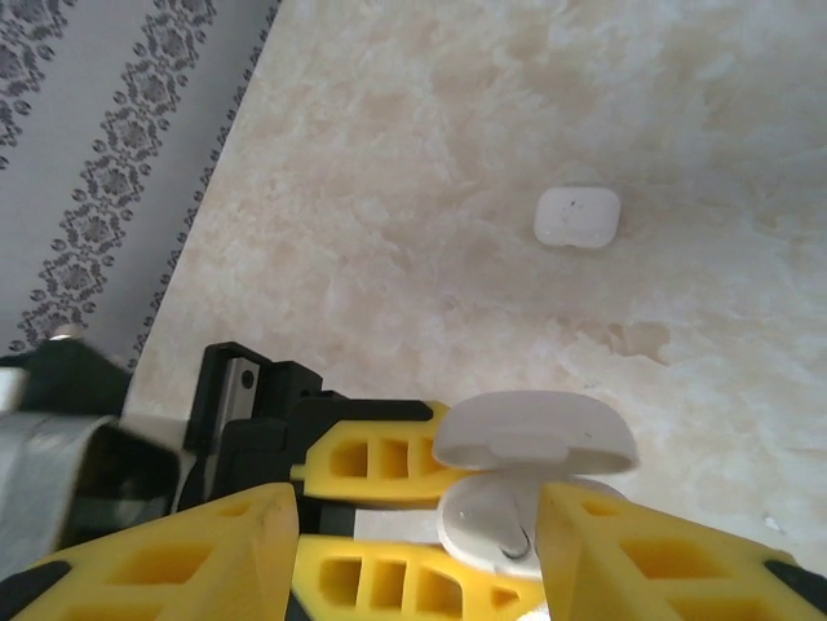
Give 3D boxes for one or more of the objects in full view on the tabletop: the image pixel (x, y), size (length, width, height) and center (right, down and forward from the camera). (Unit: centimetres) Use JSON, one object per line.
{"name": "small white plastic case", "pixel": [587, 217], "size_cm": [5.7, 4.2, 2.1], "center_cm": [12.1, -6.6, 37.5]}

